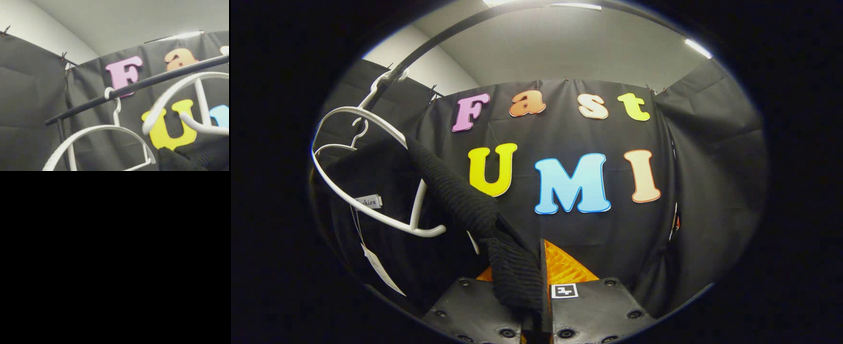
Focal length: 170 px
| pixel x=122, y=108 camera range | 42 in |
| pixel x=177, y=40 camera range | 49 in |
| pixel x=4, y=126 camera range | 27 in |
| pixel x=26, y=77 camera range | 39 in |
